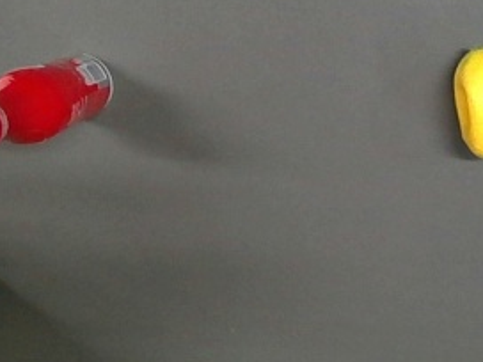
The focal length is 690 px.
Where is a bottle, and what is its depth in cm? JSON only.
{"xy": [31, 103], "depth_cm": 43.7}
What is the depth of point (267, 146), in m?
0.566
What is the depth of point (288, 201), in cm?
57.6
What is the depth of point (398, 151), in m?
0.560
